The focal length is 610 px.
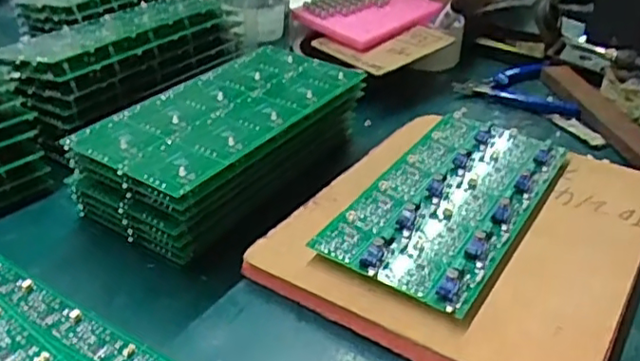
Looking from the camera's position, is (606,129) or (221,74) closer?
(221,74)

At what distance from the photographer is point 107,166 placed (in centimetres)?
38.9

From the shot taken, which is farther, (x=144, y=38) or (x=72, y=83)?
(x=144, y=38)

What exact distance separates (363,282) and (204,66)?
0.358 meters

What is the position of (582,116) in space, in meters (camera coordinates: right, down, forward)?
(0.261, -0.064, 0.604)

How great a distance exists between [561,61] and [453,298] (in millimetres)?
466

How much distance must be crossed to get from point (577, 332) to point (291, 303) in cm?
17.1

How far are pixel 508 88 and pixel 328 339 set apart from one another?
1.375 ft

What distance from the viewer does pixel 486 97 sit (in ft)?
2.155

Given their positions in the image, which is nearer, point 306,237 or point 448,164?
point 306,237

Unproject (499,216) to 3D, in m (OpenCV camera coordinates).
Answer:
(0.123, 0.024, 0.415)

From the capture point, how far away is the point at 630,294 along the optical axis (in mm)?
371

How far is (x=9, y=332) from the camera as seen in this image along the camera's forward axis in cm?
30.6

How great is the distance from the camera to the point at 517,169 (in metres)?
0.477

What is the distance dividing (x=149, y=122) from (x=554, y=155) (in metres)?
0.321

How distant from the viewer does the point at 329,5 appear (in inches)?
29.55

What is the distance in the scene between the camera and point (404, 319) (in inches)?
13.72

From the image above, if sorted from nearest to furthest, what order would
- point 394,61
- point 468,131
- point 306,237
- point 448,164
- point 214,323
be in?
point 214,323
point 306,237
point 448,164
point 468,131
point 394,61

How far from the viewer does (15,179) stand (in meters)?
0.469

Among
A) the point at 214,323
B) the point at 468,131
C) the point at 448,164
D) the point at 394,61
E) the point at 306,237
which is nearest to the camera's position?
the point at 214,323

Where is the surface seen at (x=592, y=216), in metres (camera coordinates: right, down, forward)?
(0.199, 0.026, 0.443)

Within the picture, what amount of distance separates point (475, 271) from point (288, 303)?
0.119 metres

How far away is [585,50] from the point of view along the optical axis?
678 millimetres
